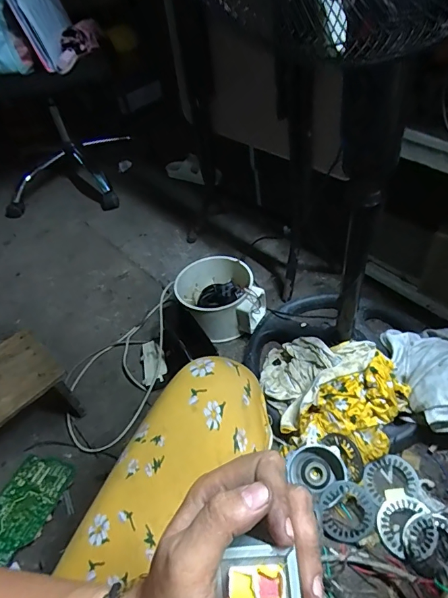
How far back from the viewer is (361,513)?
28.09 inches

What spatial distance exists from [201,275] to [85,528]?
745mm

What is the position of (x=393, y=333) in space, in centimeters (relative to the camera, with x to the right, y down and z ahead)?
(36.2, 7.4, 86.5)

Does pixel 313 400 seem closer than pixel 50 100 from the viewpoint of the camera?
Yes

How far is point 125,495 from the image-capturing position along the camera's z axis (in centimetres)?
40.9

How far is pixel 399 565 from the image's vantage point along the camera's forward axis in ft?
2.13

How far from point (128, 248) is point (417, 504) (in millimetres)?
1073

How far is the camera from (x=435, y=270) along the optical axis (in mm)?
902

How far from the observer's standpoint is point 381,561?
25.66 inches

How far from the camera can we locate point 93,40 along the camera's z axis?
1324 mm

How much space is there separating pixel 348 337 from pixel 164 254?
66.5 centimetres

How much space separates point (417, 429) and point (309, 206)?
534 millimetres

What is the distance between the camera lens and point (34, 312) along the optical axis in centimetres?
115.5

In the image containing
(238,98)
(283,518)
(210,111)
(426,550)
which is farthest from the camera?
(210,111)

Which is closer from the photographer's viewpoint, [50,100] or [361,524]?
[361,524]

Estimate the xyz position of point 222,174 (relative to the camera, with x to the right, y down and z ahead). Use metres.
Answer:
(-0.005, -0.400, 1.300)

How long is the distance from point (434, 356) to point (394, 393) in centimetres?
11.5

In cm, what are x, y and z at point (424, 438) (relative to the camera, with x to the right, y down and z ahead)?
(38.7, 26.9, 78.3)

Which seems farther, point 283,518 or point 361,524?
point 361,524

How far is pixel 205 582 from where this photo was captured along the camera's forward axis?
187 millimetres

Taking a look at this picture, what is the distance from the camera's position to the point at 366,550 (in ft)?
2.21

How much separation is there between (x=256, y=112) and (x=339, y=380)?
2.172ft

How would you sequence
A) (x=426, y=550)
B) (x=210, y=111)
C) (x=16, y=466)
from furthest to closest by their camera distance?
1. (x=210, y=111)
2. (x=16, y=466)
3. (x=426, y=550)
